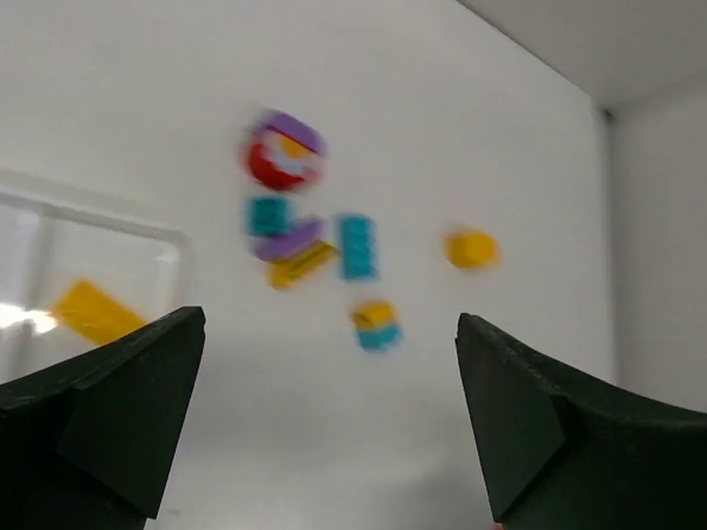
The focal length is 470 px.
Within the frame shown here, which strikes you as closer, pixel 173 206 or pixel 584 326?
pixel 173 206

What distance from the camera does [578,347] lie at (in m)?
0.76

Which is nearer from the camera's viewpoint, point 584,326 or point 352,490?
point 352,490

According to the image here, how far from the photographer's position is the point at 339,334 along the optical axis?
0.47 metres

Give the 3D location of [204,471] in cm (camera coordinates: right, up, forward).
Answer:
(-11.9, -16.4, 36.6)

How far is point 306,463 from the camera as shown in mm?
423

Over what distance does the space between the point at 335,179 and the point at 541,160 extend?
436mm

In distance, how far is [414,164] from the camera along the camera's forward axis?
57.1 cm

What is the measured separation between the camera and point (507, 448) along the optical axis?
0.10 meters

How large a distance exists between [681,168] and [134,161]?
32.10 inches

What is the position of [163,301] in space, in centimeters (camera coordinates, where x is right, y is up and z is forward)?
(-15.0, -2.9, 36.3)

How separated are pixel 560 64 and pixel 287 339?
2.299 ft

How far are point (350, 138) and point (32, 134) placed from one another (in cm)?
29.7

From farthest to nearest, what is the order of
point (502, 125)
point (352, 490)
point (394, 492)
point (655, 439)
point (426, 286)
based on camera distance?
point (502, 125) > point (426, 286) > point (394, 492) > point (352, 490) > point (655, 439)

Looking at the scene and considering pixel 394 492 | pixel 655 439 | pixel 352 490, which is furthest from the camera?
pixel 394 492

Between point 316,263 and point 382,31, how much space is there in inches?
12.74

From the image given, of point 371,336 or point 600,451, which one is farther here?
point 371,336

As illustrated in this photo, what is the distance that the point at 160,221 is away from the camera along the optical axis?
373 millimetres

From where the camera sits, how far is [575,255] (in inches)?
31.22

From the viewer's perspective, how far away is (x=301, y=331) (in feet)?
1.44

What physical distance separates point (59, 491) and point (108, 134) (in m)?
0.34

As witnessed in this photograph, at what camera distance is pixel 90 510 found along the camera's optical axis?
0.279ft

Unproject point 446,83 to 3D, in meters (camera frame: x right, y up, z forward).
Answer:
(0.127, 0.247, 0.636)
